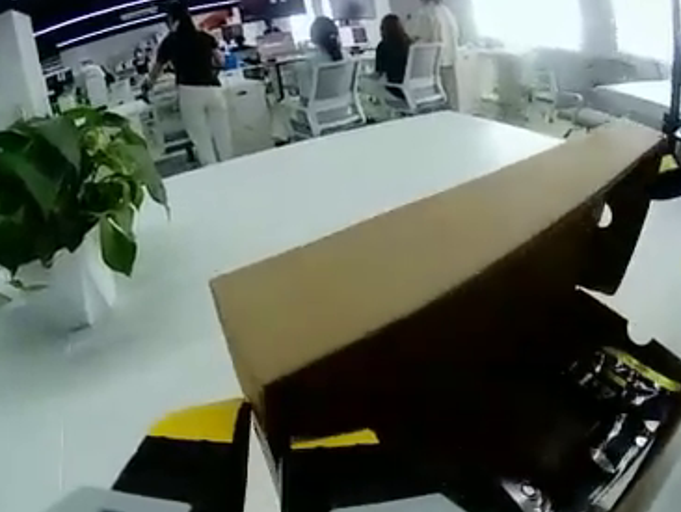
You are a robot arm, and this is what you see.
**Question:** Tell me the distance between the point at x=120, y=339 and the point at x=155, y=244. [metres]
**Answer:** Around 0.25 m, point to point.

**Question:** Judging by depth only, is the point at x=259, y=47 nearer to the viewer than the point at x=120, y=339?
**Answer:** no

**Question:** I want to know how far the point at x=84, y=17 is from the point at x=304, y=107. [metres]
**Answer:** Approximately 4.74 m.

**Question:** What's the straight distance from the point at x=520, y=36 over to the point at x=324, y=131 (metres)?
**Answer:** Close to 3.31 m.

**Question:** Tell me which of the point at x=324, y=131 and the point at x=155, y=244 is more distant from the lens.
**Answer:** It would be the point at x=324, y=131.

